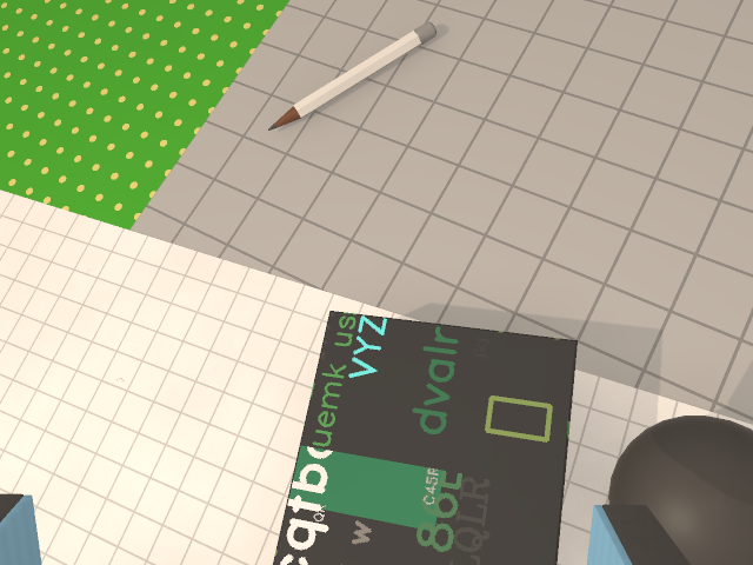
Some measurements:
offset from gripper axis to the spot at pixel (x=595, y=57) (centimeters)	11.0 right, 8.4 up
offset to the spot at pixel (x=712, y=15), gripper frame (centimeters)	16.2 right, 10.2 up, 24.4 forward
the ball sideways distance from gripper (centimeters)	9.9 right
the pencil distance from fingertips (centimeters)	26.6
L/R offset from the jaws to the box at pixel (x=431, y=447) (centimeters)	2.7 right
Image-frame vertical shift to point the gripper at the spot at pixel (x=622, y=215)	up
the box offset from fingertips along pointing direction (centimeters)	11.2
sideways alignment to the spot at pixel (x=622, y=215) (centimeters)	11.1 right
